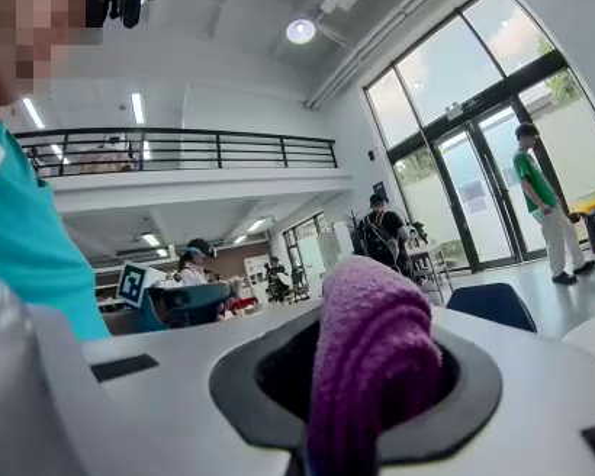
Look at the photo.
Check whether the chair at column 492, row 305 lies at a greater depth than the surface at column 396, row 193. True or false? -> false
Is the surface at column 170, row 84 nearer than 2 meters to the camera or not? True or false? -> false
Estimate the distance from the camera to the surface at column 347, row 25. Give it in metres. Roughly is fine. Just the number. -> 3.2
